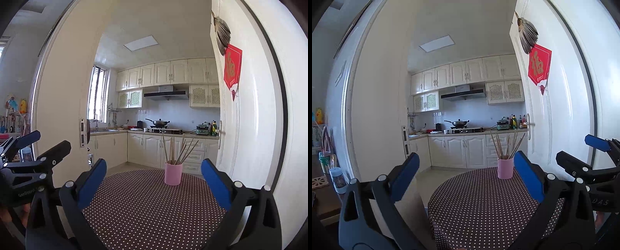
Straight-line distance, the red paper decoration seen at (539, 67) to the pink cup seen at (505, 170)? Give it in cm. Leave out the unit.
68.8

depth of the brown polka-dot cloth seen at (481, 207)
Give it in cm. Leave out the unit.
32.1

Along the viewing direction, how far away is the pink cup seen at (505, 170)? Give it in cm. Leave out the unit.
50.5

